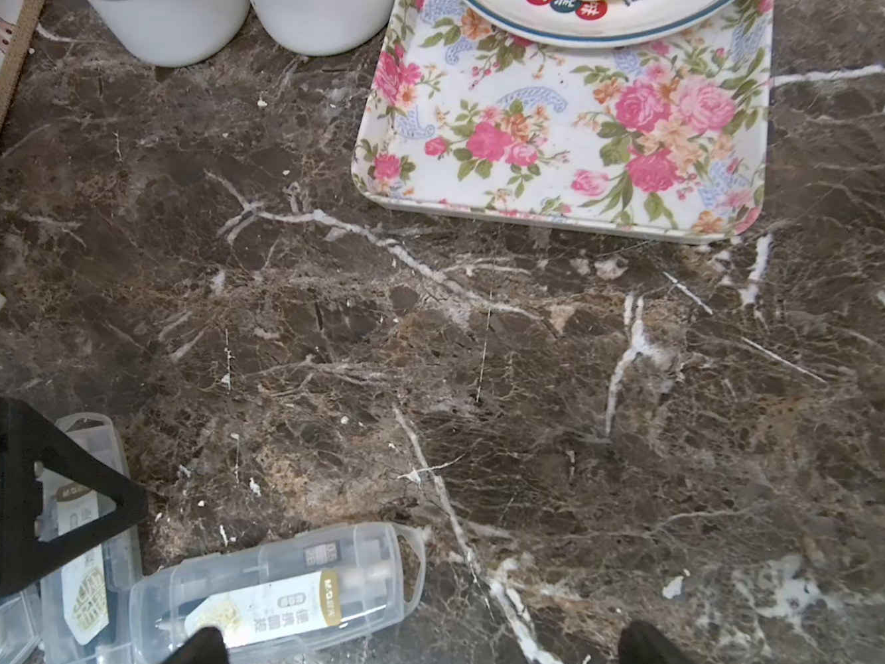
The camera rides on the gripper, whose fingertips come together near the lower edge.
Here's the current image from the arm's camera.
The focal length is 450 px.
Input: What is the full left/right, up/down, forward/back move of the jaws toward the plate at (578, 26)? I need it in centimetres. Positive means right and down and forward.
Output: (+8.8, -15.1, +26.1)
